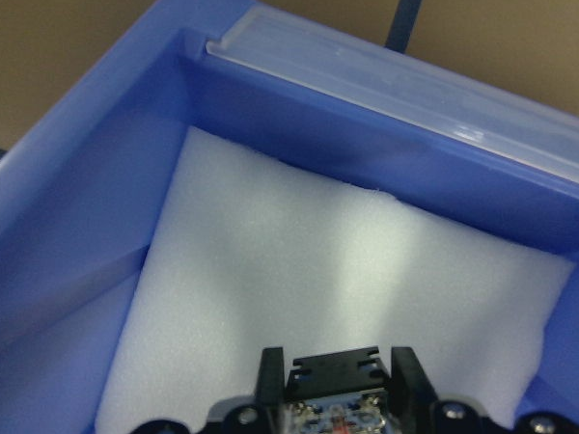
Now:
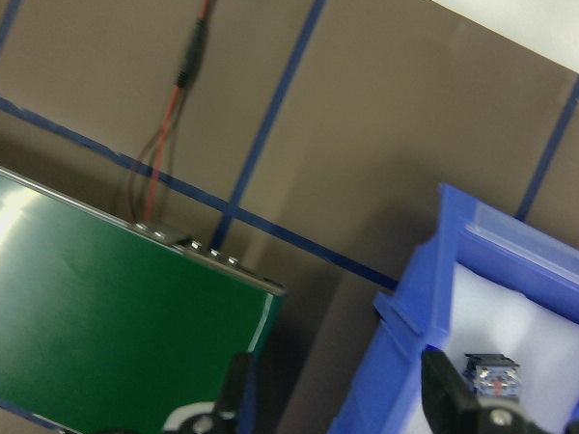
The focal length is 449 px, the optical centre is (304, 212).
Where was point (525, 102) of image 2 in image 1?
out of view
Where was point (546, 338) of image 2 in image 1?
[452, 278]
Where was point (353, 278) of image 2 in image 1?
hidden
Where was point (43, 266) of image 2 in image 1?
out of view
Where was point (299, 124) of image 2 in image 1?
out of view
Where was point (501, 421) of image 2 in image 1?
on the gripper
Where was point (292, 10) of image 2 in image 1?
out of view
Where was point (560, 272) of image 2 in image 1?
[437, 127]
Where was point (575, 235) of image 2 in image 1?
[503, 81]
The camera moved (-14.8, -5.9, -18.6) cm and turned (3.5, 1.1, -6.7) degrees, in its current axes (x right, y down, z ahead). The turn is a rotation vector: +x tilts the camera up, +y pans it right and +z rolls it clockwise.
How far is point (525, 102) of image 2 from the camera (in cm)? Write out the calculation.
In image 1: out of view, so can't triangulate
Estimated depth ≈ 39.6 cm
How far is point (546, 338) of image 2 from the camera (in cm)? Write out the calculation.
In image 1: (452, 278)
Lens distortion: small
Without the rotation = (452, 278) rotated by (-3.5, -1.1, 6.7) degrees = (434, 322)
Parallax in x = 434 - 546 = -112 px
Pixels from centre = 434 - 304 = 130 px
Depth = (focal length × move right - pixels from centre × move ahead) / parallax = (449 × (-14.8) - 130 × (-18.6)) / (-112) = (-6645.2 - (-2418)) / (-112) = -4227.2 / (-112) = 37.7 cm
